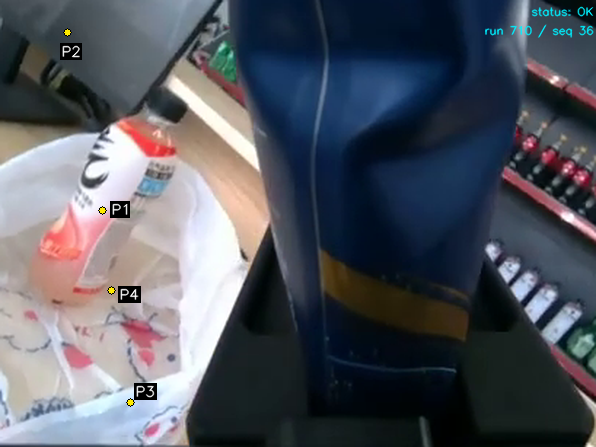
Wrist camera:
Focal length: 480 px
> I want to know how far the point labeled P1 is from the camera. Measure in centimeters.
41
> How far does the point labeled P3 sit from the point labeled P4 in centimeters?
16
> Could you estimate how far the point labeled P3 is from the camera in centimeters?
35
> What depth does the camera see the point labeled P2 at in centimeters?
69
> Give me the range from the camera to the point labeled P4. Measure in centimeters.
48
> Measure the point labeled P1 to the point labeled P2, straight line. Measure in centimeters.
42
